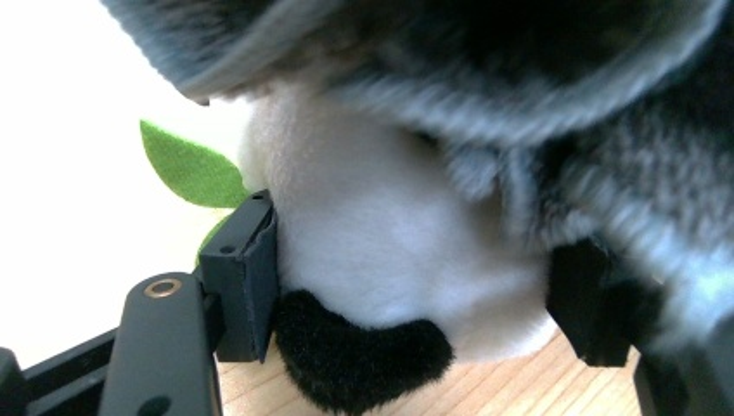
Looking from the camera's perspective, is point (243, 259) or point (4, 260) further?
point (4, 260)

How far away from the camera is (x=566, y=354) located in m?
0.154

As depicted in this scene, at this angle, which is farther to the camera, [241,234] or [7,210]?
[7,210]

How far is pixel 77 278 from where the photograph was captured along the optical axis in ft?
0.409

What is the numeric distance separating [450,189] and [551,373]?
0.114m

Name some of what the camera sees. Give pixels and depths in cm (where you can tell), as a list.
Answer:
- black-and-white plush panda (381,260): 8.1 cm
- green felt leaf (187,169)

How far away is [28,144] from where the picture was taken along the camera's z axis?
152 mm

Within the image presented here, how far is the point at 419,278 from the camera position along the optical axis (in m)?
0.081

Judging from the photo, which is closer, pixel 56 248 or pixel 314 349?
pixel 314 349

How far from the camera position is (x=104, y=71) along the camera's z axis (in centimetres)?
18.9

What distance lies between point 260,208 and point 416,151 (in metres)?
0.043

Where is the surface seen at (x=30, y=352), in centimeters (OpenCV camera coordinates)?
(-9.7, 4.2, 10.8)

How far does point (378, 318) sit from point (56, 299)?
0.354 ft

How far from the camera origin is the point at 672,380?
0.062m

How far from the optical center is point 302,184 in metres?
0.084

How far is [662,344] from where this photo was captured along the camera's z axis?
0.209 ft

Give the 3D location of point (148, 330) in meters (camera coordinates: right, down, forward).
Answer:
(-0.035, 0.020, 0.060)

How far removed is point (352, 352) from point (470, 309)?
0.029 m
